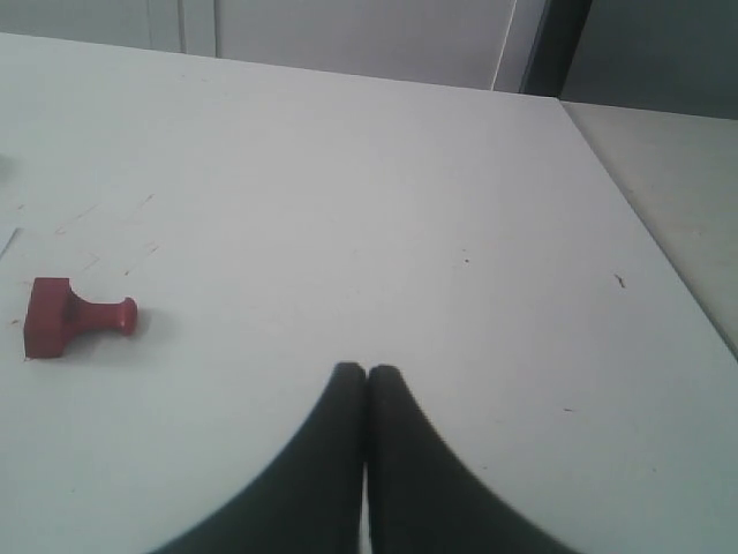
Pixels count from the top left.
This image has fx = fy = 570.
In this photo, of point column 685, row 347 and point column 507, row 139, the one closer to the camera is point column 685, row 347.
The z-distance from the camera to point column 231, row 395 is 295 millimeters.
Measured in 3D, the distance from point column 611, row 528 to point column 667, row 491 is 39 millimeters.
The estimated depth of point column 667, row 491 from the camera is 274 millimeters.
